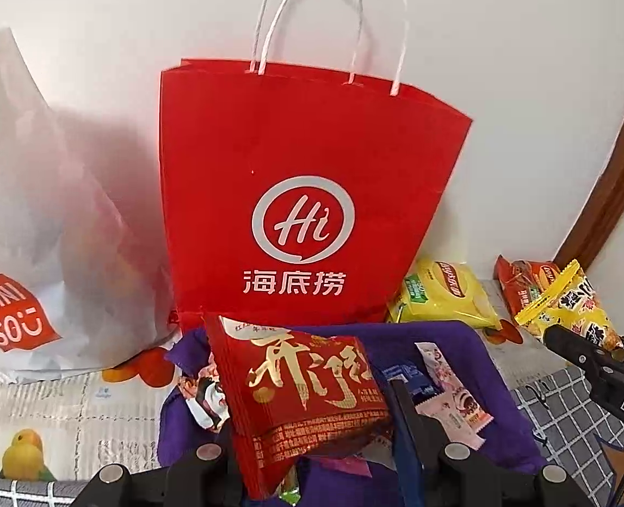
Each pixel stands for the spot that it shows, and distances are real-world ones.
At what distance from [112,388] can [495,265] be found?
0.594 meters

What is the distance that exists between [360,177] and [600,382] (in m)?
0.214

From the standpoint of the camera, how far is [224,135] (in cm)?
21.3

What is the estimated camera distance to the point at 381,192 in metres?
0.263

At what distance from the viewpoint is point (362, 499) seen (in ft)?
0.722

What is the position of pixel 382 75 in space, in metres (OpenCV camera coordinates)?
(0.069, -0.188, 0.309)

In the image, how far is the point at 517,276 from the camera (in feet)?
1.584

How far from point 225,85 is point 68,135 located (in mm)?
198

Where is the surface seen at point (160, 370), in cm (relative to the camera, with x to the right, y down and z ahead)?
(-15.6, 11.3, 30.0)

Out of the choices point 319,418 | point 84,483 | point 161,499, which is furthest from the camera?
point 84,483

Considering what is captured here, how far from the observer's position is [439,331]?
371mm

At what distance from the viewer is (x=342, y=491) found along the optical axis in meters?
0.225

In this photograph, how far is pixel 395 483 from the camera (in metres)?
0.234

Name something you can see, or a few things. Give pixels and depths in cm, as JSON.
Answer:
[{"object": "red paper bag", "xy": [305, 187], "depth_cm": 25.1}, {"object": "purple cloth", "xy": [468, 361], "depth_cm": 34.6}, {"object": "red snack packet", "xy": [305, 405], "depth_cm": 8.1}]

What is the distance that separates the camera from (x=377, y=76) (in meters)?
0.308

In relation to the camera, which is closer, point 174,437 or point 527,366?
point 174,437

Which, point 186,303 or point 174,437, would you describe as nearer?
point 174,437

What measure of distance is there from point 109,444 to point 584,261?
80.6 centimetres
